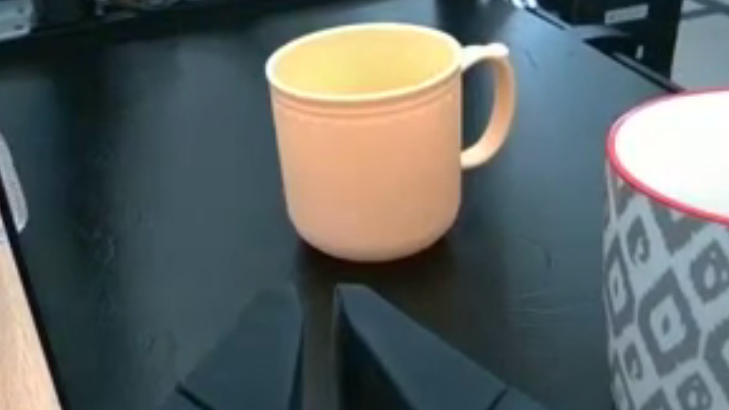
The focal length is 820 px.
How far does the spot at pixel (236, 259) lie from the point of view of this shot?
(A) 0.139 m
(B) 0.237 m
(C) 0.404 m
C
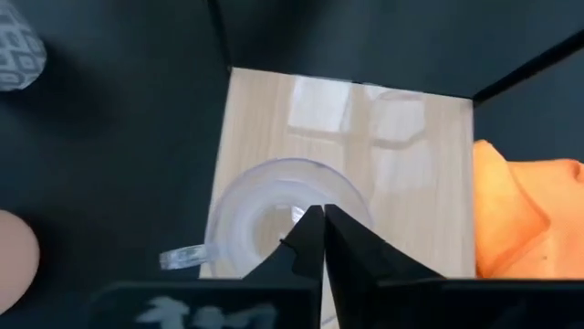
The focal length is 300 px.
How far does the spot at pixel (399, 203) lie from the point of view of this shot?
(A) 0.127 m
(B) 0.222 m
B
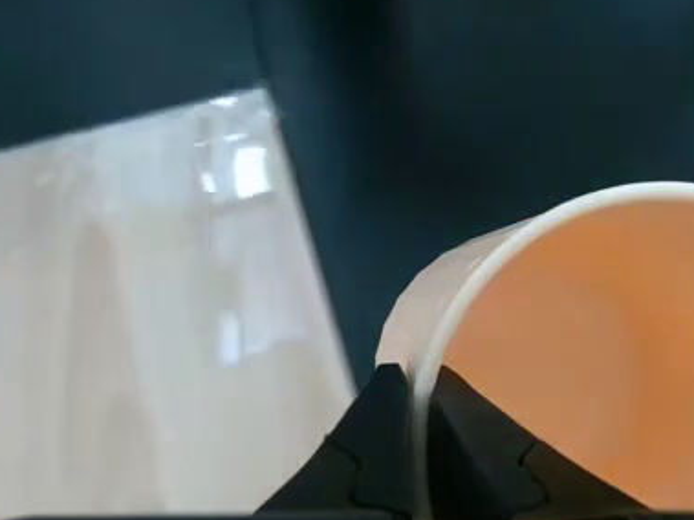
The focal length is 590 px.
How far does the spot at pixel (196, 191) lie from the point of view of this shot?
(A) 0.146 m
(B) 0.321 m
B
